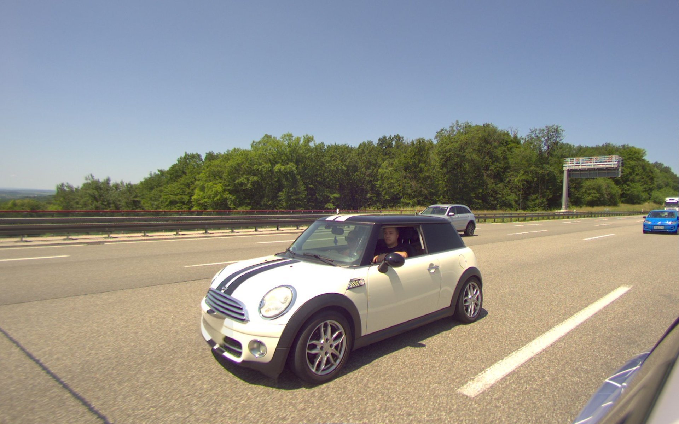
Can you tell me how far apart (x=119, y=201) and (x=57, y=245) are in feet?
161

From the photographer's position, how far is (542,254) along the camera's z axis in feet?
36.7

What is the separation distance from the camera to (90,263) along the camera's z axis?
358 inches

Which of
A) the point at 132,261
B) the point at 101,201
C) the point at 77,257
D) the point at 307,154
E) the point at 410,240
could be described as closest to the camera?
the point at 410,240

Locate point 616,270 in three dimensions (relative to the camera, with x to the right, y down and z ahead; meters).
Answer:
(6.76, 1.44, 8.45)

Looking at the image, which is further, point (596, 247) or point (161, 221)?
point (161, 221)

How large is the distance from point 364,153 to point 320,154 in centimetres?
1268

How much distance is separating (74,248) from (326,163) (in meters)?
58.2

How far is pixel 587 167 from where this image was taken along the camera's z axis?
56135 millimetres

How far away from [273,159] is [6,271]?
196ft

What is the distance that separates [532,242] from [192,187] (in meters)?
76.8

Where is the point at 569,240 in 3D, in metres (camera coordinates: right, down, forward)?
(10.90, 1.44, 16.34)

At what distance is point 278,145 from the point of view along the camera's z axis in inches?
2509

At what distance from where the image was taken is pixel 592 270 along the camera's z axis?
8.28m

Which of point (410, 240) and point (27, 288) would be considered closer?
point (410, 240)

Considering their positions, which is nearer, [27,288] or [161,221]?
[27,288]

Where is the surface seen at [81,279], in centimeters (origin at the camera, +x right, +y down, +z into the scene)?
(-516, 140, 716)

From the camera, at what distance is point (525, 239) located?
1640 centimetres

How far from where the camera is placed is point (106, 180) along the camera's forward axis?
200 ft

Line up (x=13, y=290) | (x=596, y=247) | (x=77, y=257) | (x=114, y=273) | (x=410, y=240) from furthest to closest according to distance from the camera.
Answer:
(x=596, y=247) > (x=77, y=257) > (x=114, y=273) > (x=13, y=290) > (x=410, y=240)

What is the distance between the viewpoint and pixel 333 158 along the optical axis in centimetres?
6861

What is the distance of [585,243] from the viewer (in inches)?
574

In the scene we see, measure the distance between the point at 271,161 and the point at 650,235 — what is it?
58256 millimetres
